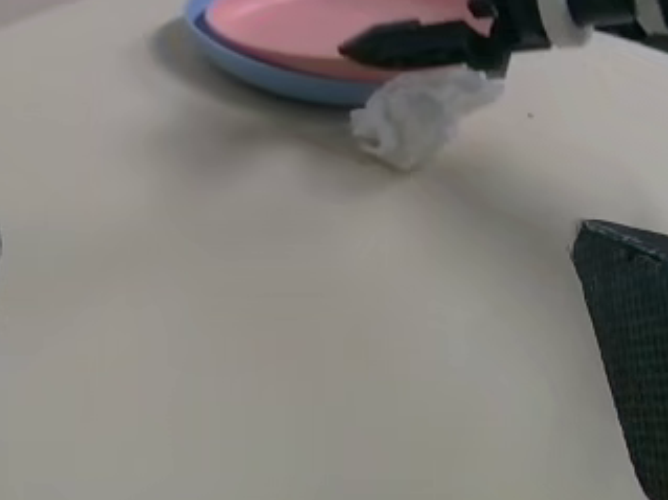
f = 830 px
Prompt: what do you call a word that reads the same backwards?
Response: A palindrome.

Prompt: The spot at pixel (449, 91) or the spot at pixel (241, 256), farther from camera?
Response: the spot at pixel (449, 91)

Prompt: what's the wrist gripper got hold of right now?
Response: Nothing visible; only a dark finger at the right edge, over bare table.

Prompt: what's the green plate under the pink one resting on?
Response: That plate is blue, and it's on the pale tabletop.

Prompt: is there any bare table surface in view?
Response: Yes, most of the view is bare table.

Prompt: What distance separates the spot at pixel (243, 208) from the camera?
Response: 39.1 cm

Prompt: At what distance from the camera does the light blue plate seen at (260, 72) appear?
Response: 46.8 cm

